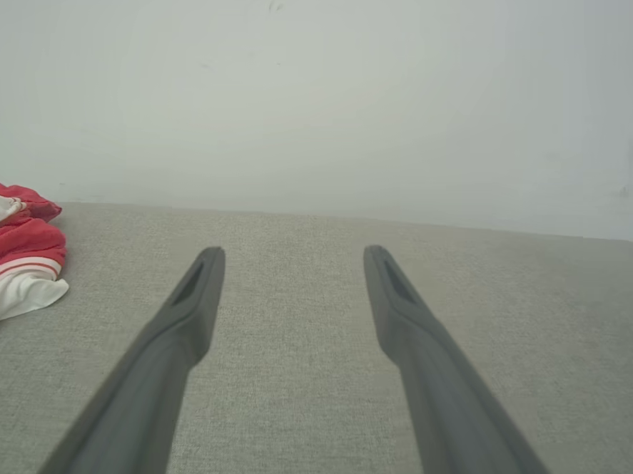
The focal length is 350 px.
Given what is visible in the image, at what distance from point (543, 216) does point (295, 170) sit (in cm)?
52.3

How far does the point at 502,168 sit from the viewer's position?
665 millimetres

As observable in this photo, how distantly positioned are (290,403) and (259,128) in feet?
1.56

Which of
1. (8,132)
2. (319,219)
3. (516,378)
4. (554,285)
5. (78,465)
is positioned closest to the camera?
(78,465)

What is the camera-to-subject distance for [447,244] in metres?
0.44

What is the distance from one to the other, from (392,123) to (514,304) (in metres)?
0.38

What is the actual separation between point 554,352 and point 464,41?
0.48 metres

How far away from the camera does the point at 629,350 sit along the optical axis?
306 mm

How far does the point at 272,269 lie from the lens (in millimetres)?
343

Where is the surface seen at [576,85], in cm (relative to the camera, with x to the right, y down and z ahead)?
(45.4, -26.4, 60.0)

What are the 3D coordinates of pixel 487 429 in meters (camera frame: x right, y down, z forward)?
(0.028, 0.031, 0.056)

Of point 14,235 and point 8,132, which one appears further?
point 8,132

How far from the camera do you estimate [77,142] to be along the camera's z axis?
579 mm

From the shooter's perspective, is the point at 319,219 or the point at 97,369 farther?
the point at 319,219

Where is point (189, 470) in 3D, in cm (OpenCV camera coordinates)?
(-7.0, 12.8, 18.6)

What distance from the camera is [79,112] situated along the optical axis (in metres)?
0.56

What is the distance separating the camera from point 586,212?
0.73 meters

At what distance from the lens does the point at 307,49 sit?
1.757 feet

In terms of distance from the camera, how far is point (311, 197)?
2.174 feet

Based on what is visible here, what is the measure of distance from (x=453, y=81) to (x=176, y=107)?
0.46 metres

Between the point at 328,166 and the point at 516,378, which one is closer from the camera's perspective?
the point at 516,378

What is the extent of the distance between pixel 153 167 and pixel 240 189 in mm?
159

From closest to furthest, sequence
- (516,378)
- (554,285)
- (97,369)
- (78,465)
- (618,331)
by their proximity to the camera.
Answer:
(78,465)
(97,369)
(516,378)
(618,331)
(554,285)
